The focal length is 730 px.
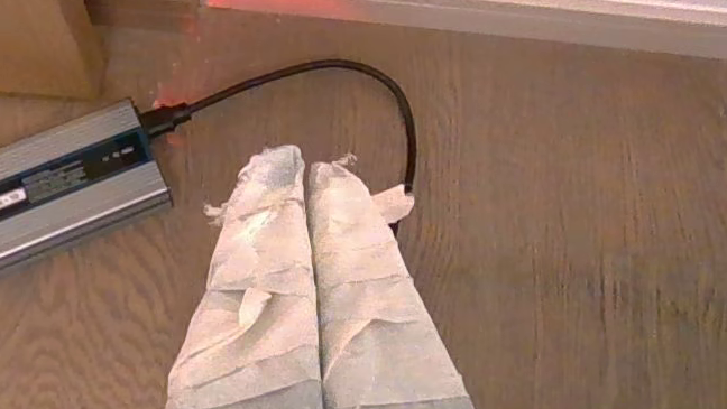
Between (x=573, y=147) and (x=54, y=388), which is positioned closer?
(x=54, y=388)

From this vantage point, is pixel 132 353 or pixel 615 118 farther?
pixel 615 118

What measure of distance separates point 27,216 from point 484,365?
18.21 inches

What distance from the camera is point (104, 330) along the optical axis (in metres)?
0.689

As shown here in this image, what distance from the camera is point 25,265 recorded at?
673 mm

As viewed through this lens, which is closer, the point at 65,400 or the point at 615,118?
the point at 65,400

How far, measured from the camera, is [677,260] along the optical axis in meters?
0.815

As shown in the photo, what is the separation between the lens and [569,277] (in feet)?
2.587

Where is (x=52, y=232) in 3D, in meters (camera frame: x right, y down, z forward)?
(-0.293, 0.026, 0.652)

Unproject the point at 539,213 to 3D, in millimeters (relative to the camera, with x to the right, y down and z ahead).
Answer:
(175, 9, 805)

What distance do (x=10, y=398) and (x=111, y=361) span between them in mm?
102

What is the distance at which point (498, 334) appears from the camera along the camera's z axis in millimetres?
757

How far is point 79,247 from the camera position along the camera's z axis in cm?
70.8

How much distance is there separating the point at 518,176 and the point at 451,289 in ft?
0.479

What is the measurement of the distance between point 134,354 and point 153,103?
0.880ft

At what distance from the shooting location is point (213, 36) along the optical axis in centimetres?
80.2

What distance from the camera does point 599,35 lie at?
2.835 feet
